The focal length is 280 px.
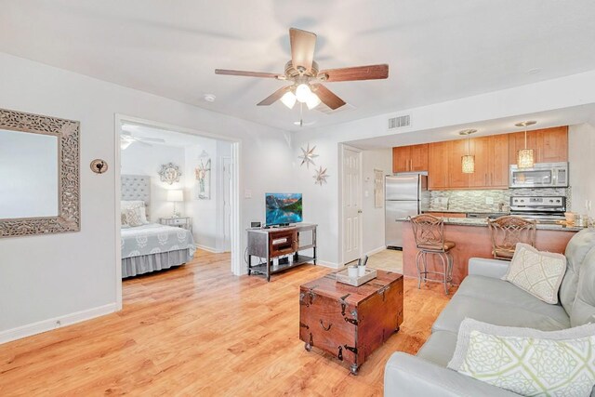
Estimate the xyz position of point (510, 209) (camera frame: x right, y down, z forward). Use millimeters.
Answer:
(3805, 199, 4938)

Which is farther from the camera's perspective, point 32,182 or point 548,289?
point 32,182

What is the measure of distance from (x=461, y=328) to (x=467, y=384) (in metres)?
0.19

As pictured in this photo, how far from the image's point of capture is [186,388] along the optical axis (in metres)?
1.78

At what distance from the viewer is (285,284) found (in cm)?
380

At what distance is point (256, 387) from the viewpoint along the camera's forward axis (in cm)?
179

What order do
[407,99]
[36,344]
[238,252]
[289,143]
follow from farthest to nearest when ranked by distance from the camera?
[289,143] > [238,252] > [407,99] > [36,344]

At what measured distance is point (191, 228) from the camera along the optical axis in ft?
22.0

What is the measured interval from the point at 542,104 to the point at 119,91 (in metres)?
4.46

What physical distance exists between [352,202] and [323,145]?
3.82ft

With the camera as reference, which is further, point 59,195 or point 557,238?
point 557,238

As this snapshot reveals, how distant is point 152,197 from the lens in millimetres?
6414

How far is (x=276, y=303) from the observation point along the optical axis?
315cm

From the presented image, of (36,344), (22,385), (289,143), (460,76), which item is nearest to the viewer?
(22,385)

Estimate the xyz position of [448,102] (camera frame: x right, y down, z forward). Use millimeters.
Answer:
(1889, -1197, 3461)

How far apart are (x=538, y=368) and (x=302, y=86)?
200 cm

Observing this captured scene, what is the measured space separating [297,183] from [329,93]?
2.85 metres

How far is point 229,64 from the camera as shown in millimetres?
2502

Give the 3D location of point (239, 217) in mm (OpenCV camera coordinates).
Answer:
(-885, 283, 4219)

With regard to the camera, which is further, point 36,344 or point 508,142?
point 508,142

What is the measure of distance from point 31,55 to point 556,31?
4.18 meters

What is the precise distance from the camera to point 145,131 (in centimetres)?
532

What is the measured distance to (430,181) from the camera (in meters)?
5.68
